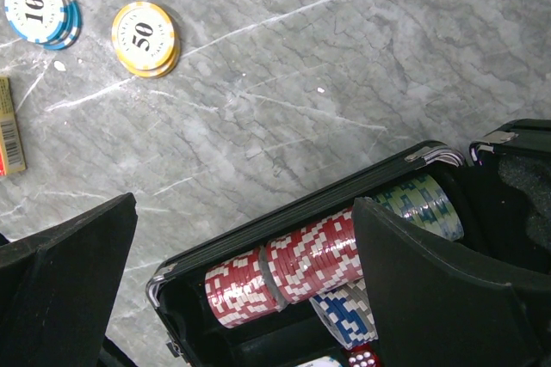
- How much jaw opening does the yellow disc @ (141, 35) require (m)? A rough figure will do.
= 0.04
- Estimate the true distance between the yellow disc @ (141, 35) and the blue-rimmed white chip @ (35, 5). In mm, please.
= 70
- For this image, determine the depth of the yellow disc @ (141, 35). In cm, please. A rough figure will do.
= 23
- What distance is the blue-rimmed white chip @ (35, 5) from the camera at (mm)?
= 229
